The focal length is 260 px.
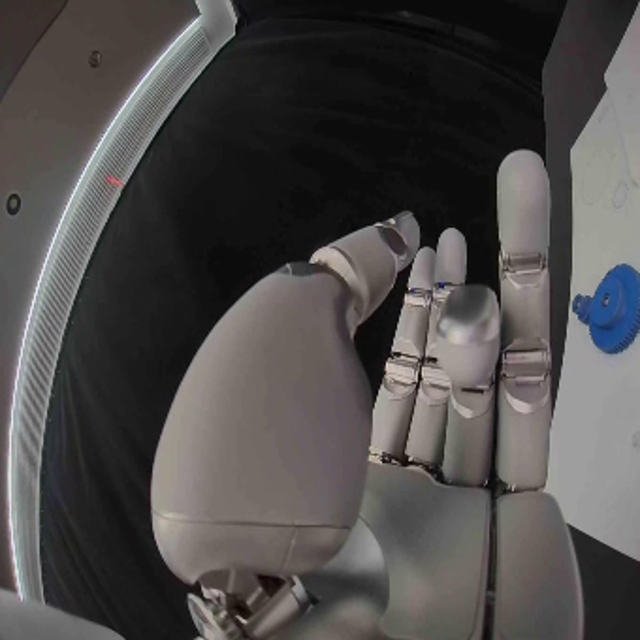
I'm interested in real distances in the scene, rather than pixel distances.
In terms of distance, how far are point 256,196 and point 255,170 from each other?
3.33 inches

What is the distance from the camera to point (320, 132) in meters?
0.69

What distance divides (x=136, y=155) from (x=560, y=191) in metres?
1.54

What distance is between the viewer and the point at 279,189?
69.2 cm

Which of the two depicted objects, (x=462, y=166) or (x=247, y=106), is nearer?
(x=462, y=166)

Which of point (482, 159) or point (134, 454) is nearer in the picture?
point (482, 159)

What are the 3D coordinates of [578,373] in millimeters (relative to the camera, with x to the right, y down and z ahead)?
(255, 45, 170)

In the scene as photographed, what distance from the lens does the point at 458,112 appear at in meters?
0.59

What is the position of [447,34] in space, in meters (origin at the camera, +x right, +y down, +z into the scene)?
(0.446, -0.867, 0.654)

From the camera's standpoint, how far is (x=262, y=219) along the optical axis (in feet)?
2.26

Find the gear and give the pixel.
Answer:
(612, 309)

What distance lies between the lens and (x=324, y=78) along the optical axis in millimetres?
737

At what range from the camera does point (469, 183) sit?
1.792ft

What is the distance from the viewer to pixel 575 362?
180 mm

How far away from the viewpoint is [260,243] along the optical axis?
67.6cm

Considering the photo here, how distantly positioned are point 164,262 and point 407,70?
950mm

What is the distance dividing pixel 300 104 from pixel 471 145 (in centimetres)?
54.7

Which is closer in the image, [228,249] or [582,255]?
[582,255]
